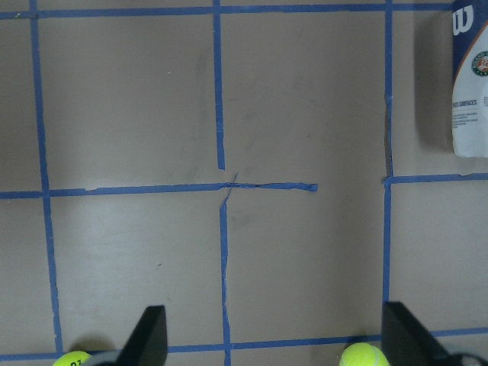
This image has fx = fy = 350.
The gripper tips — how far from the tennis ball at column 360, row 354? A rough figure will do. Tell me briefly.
Close to 41 centimetres.

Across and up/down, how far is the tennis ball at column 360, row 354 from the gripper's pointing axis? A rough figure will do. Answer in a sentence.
Move 15 centimetres right and 22 centimetres down.

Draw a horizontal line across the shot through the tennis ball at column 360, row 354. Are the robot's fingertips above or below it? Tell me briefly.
The robot's fingertips appear above the tennis ball at column 360, row 354 in the shot.

